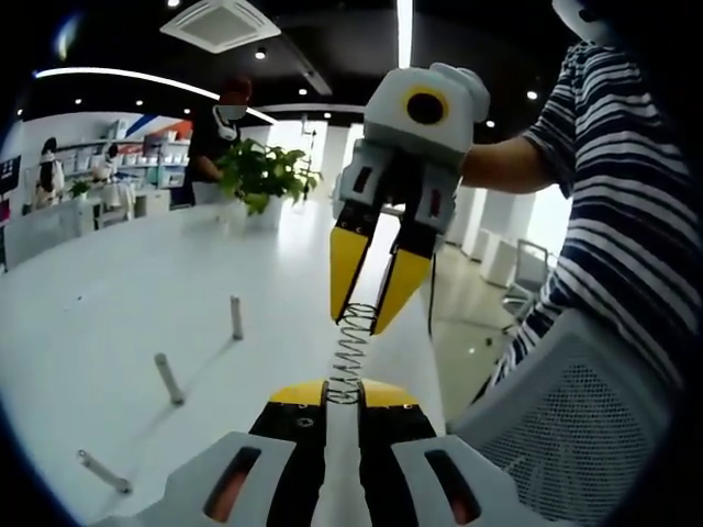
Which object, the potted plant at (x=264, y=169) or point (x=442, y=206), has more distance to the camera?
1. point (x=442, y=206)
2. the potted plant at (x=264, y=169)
2
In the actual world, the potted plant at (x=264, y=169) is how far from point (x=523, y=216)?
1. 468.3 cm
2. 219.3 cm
1
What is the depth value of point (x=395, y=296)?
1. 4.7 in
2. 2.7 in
1
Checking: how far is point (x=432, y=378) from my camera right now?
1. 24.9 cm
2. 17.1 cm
1
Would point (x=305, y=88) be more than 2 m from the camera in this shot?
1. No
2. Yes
2
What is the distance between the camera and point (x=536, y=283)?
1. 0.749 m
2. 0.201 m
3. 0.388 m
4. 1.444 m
4
